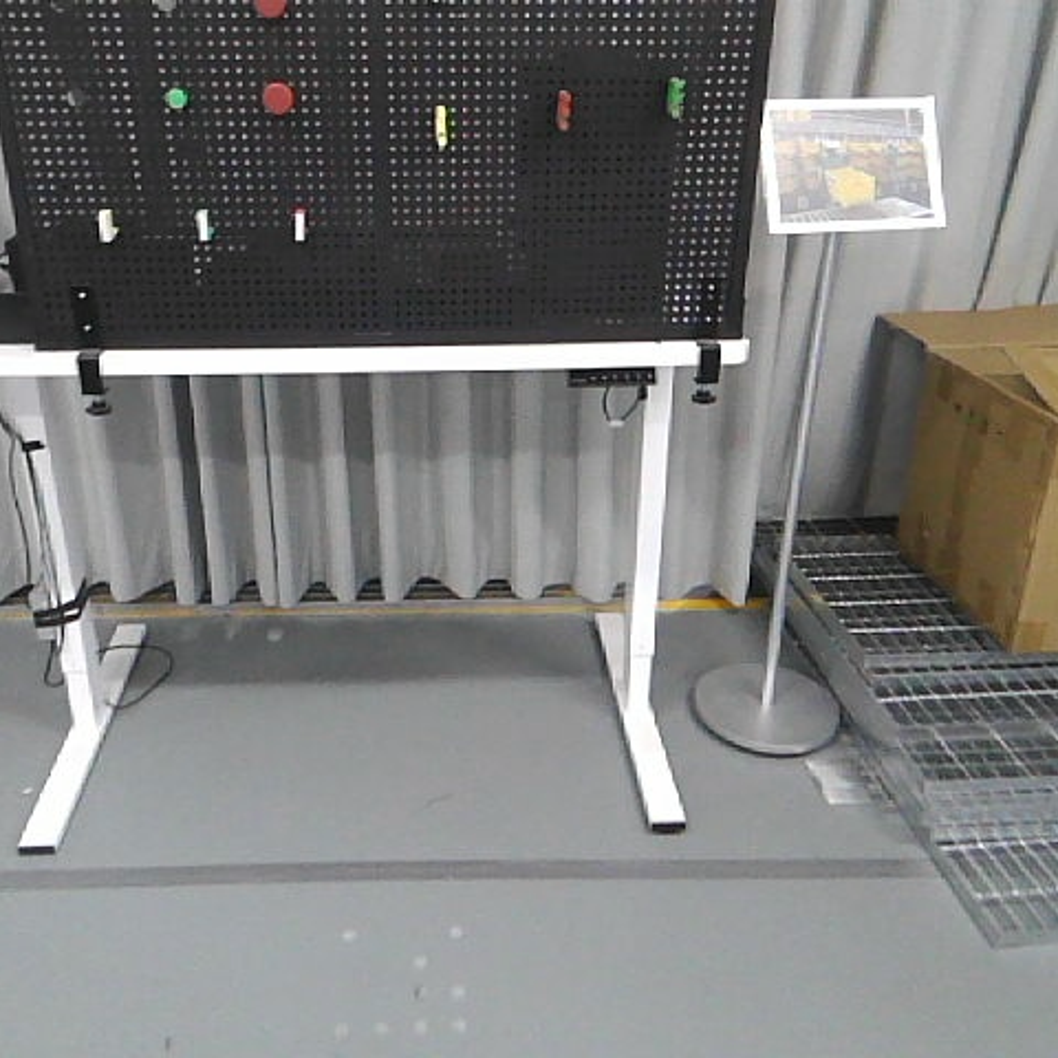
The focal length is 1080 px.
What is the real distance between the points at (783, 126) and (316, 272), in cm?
77.7
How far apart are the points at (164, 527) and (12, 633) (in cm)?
44.1
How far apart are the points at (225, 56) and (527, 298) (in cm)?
49.5
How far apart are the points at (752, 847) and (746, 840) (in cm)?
1.5
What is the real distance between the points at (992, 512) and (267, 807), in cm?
141.8
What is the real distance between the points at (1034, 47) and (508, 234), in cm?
134.7
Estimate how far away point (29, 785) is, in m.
1.987
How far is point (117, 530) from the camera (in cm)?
242.7
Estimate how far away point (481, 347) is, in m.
1.530
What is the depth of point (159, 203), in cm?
144.7
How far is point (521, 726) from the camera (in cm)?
213.9
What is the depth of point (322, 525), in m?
2.454
